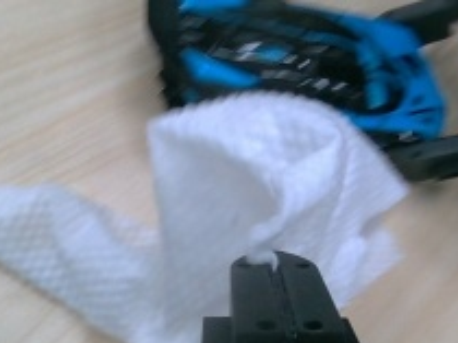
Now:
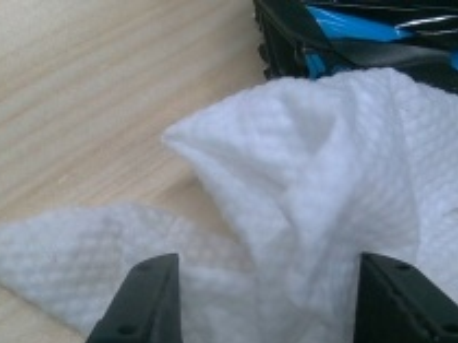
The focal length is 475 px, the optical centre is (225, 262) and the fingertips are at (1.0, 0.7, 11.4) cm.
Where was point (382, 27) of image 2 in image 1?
[243, 75]
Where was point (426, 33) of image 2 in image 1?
[271, 83]
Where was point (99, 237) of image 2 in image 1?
[32, 206]
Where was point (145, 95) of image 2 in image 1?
[68, 99]
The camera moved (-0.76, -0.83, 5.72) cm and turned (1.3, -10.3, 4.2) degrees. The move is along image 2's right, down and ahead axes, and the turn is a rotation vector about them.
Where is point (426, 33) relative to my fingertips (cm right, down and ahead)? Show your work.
In image 1: (271, 83)
Lens distortion: small
With the camera's turn undone = (271, 83) rotated by (-1.3, 10.3, -4.2) degrees = (345, 84)
Disparity in x = 345 - 426 = -81 px
Pixels from centre = 345 - 225 = 120 px
Depth = (focal length · move right - pixels from centre · move ahead) / disparity = (475 · (-0.76) - 120 · 5.72) / (-81) = (-361 - 686.4) / (-81) = -1047.4 / (-81) = 12.9 cm
Right of the camera = (x - centre x) · depth / focal length = (426 - 225) · 12.9 / 475 = 5.5 cm
Down from the camera = (y - centre y) · depth / focal length = (33 - 262) · 12.9 / 475 = -6.2 cm
From the fingertips = (right, down, depth) - fingertips = (5.5, -6.2, 12.9) - (1.0, 0.7, 11.4) = (4.5, -6.9, 1.5) cm
Between the fingers? no
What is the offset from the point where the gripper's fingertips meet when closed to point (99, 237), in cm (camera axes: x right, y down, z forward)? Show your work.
In image 1: (32, 206)
Lens distortion: small, but there's too little parallax to triangulate reliably
Depth ≈ 11.9 cm
Right of the camera = (x - centre x) · depth / focal length = (99 - 225) · 11.9 / 475 = -3.2 cm
Down from the camera = (y - centre y) · depth / focal length = (237 - 262) · 11.9 / 475 = -0.6 cm
From the fingertips = (right, down, depth) - fingertips = (-3.2, -0.6, 11.9) - (1.0, 0.7, 11.4) = (-4.2, -1.3, 0.5) cm
Between the fingers? maybe
